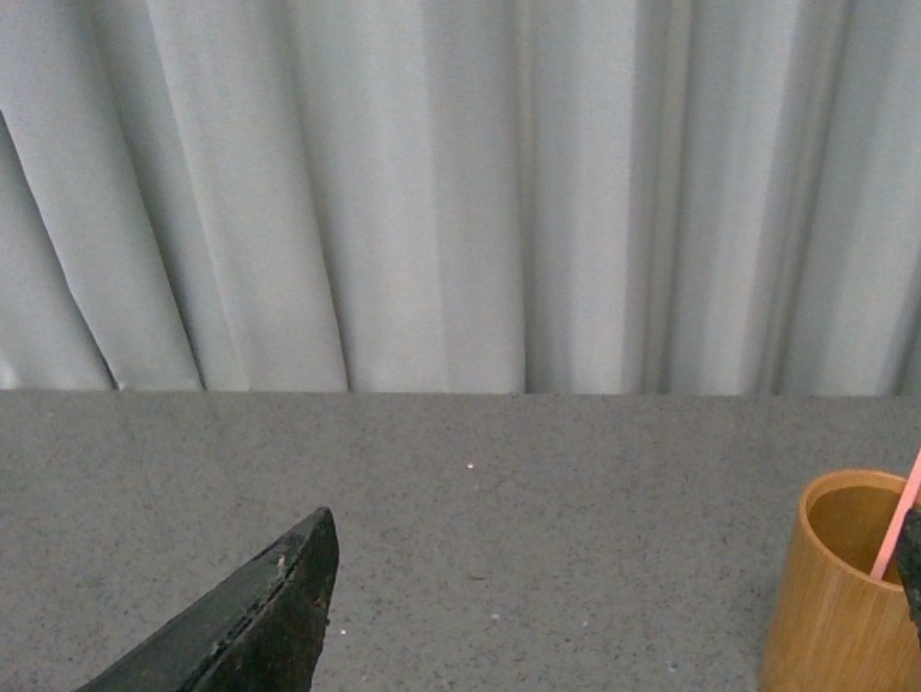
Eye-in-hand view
Input: Tell me how far the end effector's fingertips are from the cup @ column 846, row 674.
Output: 28.1 cm
